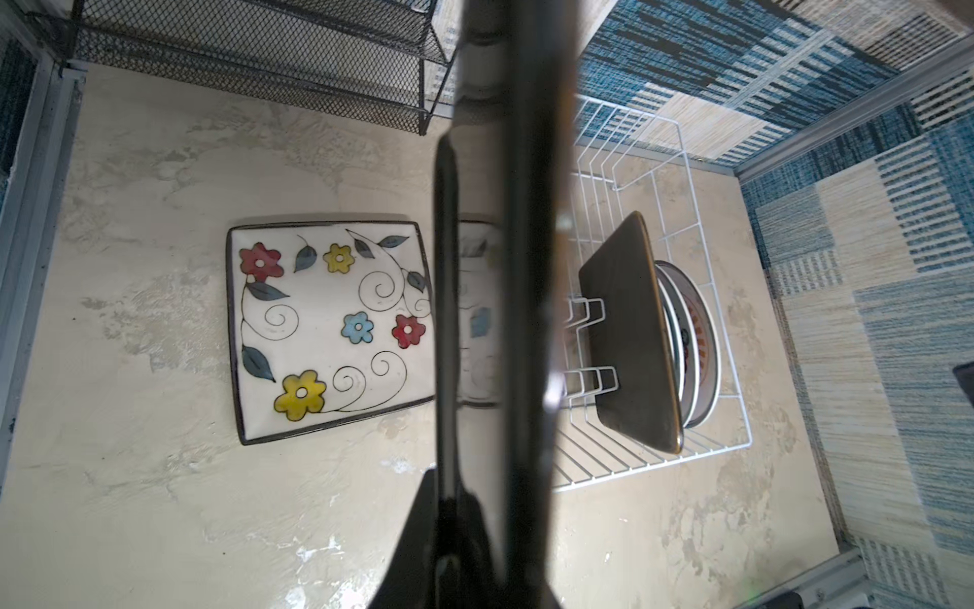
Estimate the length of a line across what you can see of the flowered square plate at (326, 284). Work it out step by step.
True size: about 21.3 cm
Opposite edges: (324, 222), (336, 424)
Apparent size = sqrt((336 - 324)^2 + (424 - 222)^2) = 202 px
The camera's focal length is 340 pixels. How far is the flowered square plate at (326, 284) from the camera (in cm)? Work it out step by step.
Distance = focal length * true size / apparent size = 340 * 21.3 / 202 = 35.9 cm
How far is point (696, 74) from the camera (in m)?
0.552
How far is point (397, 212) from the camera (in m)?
0.457
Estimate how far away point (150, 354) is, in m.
0.331
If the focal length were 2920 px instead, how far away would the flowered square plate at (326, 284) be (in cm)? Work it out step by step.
Distance = focal length * true size / apparent size = 2920 * 21.3 / 202 = 307.9 cm
